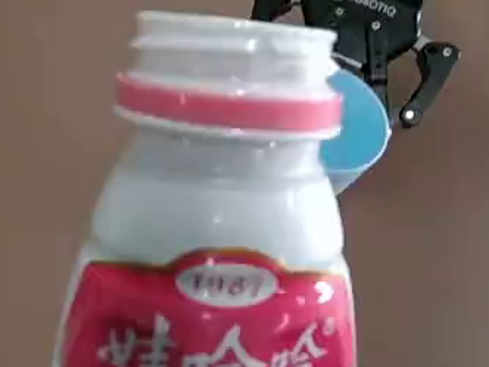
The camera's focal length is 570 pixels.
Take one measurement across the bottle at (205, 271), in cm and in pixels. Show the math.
Real size ≈ 4.5 cm
Edges: (77, 262), (349, 283)
Apparent size = √((349 − 77)² + (283 − 262)²) = 273 px
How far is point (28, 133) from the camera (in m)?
0.370
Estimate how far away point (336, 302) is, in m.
0.094
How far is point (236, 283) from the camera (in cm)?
8.5
